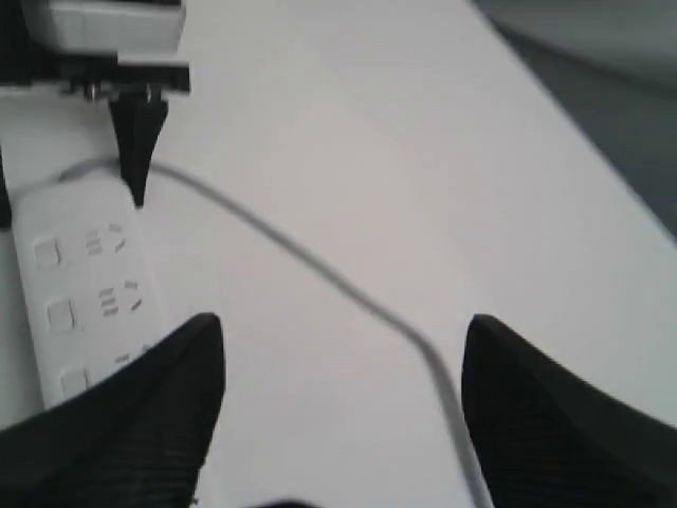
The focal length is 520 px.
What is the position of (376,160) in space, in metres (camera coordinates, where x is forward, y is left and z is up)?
(0.473, -0.035, 0.067)

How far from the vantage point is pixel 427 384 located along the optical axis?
371 mm

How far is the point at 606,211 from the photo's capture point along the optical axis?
1.686 feet

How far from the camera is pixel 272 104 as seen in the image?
1.564 feet

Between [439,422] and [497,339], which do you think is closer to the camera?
[497,339]

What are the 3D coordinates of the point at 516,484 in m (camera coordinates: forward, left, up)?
(0.091, -0.031, -0.043)

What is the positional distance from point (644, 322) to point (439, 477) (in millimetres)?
242

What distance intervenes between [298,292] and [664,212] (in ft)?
2.14

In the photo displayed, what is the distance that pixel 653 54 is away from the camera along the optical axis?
0.72 m

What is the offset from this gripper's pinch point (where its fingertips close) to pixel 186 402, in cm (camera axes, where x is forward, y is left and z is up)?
(-2.4, 2.9, 0.3)

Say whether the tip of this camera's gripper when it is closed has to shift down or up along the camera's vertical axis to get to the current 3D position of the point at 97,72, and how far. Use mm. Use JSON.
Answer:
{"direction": "up", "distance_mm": 133}

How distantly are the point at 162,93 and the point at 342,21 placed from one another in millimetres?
284

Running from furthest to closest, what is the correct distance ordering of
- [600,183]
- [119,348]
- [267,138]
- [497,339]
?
1. [600,183]
2. [267,138]
3. [119,348]
4. [497,339]

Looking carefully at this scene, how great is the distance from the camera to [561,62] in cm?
82.5

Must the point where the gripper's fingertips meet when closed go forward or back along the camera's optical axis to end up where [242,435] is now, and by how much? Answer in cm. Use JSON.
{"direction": "forward", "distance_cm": 20.2}

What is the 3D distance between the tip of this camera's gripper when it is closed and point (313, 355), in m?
0.25

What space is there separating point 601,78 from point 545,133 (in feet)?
1.03

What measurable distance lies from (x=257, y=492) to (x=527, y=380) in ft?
0.87

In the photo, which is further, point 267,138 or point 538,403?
point 267,138

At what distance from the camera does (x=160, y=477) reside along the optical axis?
0.273 feet

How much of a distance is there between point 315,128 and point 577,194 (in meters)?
0.27

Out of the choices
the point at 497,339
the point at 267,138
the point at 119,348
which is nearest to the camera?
the point at 497,339

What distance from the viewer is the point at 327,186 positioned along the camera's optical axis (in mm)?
442

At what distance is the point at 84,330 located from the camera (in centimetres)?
30.5

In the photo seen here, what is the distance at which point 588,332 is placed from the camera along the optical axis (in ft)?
1.41

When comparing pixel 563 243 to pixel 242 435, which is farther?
pixel 563 243

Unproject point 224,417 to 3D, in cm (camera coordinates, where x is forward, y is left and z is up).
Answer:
(32.5, 7.0, -11.4)
